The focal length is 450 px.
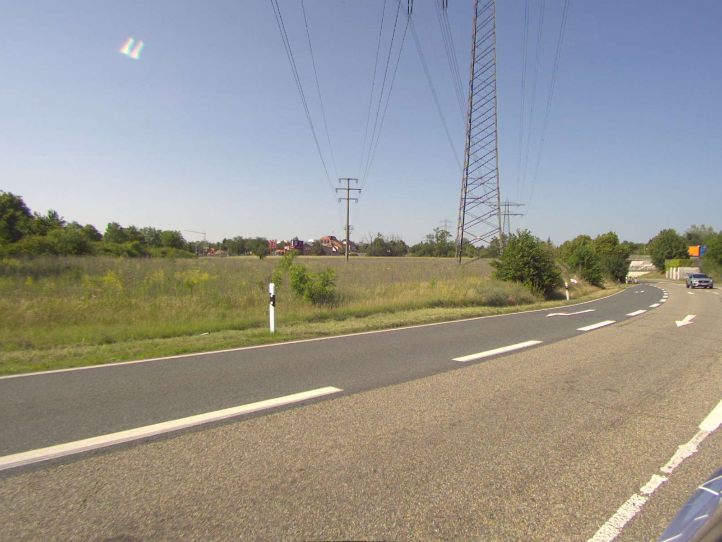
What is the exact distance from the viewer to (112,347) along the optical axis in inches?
322

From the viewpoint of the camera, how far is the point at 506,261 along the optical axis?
28.1 m

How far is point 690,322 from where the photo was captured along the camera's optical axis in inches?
530

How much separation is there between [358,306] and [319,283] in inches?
77.0

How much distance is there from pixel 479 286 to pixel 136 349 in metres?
18.1

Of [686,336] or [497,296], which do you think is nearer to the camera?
[686,336]

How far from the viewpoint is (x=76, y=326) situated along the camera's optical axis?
33.9ft

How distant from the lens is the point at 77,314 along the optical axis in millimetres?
11203

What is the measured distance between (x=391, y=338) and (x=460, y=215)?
55418 mm

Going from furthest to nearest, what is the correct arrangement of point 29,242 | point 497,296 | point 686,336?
point 29,242 → point 497,296 → point 686,336

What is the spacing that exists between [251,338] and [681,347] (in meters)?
8.72

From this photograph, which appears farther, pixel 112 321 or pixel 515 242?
pixel 515 242

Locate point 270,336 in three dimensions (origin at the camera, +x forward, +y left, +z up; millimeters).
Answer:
(9675, 1948, -1352)

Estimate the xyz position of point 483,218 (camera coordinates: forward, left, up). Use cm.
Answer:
(6182, -1686, 697)

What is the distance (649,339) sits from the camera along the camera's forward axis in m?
9.94

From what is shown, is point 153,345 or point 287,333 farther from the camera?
point 287,333

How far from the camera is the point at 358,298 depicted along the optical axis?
16953 millimetres

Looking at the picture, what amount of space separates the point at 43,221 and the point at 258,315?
5572 centimetres

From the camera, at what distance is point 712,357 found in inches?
315

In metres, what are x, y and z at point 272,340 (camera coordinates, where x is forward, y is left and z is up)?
(9.23, 1.82, -1.38)

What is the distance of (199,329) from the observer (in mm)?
10380

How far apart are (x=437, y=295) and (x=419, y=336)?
892 cm

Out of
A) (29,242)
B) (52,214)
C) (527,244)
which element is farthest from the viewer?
(52,214)
